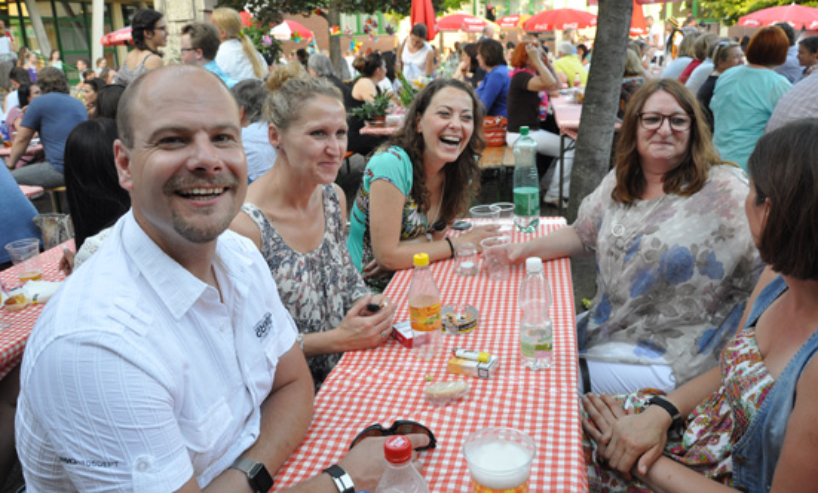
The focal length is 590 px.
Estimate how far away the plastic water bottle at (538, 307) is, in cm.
206.5
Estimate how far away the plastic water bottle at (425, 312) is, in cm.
213.9
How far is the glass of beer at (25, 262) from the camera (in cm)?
306.4
